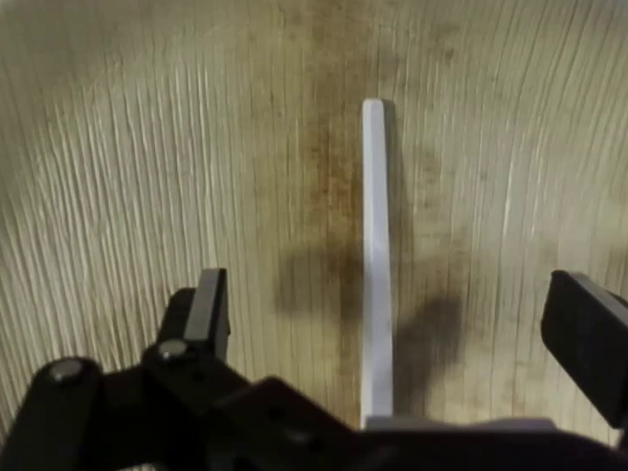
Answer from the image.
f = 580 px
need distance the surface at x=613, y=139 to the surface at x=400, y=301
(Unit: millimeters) 77 mm
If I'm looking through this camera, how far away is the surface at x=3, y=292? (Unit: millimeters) 164 mm
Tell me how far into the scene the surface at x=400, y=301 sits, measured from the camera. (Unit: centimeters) 18.5 cm
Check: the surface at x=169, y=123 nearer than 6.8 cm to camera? nope
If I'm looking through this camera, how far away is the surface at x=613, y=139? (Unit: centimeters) 17.4 cm
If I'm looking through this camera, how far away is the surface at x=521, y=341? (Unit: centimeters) 19.1 cm
